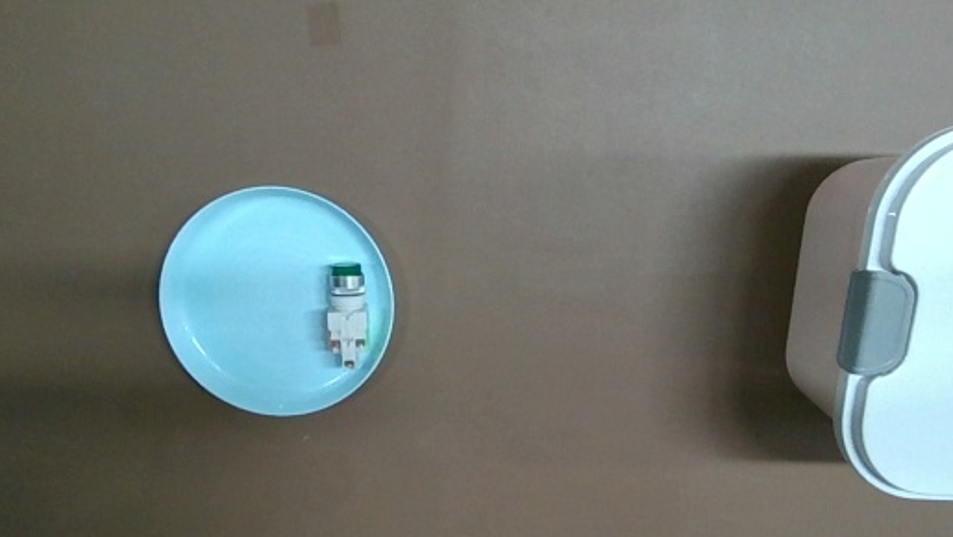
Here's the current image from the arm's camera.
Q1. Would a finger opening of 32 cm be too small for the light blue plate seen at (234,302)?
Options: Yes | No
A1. No

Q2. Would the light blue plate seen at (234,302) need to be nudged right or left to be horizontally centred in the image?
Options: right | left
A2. right

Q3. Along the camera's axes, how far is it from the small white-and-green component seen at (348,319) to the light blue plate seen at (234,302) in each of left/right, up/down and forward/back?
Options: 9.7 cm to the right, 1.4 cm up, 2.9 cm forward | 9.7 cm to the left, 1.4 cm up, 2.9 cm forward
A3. 9.7 cm to the left, 1.4 cm up, 2.9 cm forward

